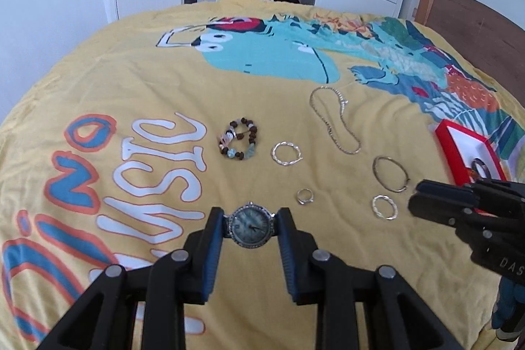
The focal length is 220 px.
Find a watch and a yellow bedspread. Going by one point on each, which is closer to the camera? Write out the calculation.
Watch: at (251, 224), depth ≈ 11.2 cm
Yellow bedspread: at (105, 165), depth ≈ 24.5 cm
Comparison: 11.2 < 24.5
Closer to the camera: watch
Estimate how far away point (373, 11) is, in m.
1.23
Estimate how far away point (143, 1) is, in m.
1.42
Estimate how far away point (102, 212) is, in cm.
19.9
